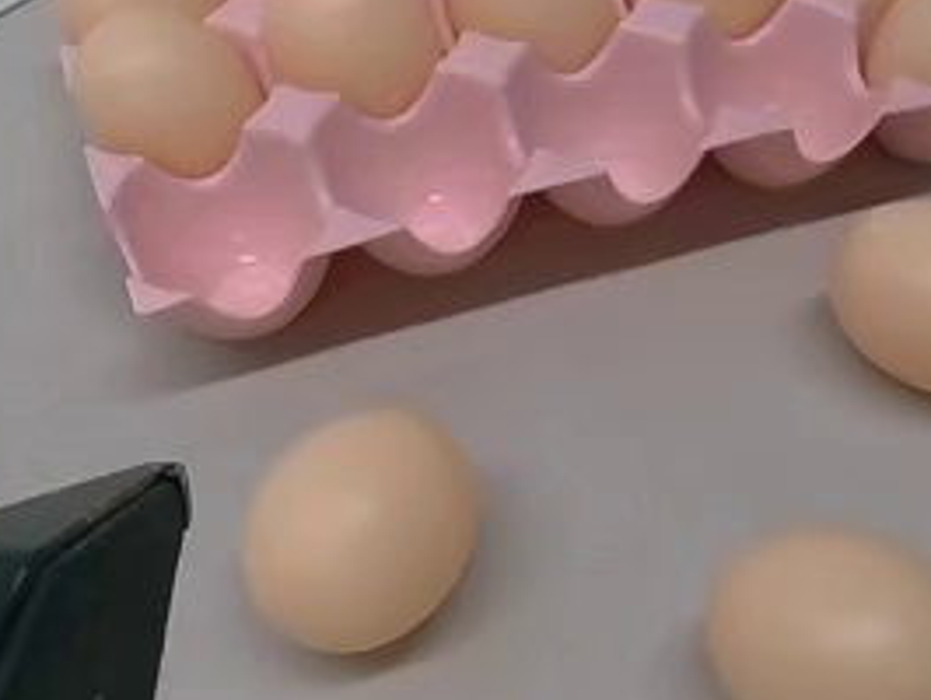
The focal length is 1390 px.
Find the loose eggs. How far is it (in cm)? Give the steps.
Pixel: (362, 530)
Edges: (268, 625), (454, 440)
Size in the image = √((454 - 268)² + (625 - 440)²) = 262 px
Actual size ≈ 4.6 cm
Depth = focal length · actual size / size in the image = 1390 · 4.6 / 262 = 24.4 cm
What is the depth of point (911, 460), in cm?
27.6
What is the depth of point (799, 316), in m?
0.305
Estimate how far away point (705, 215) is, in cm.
33.0
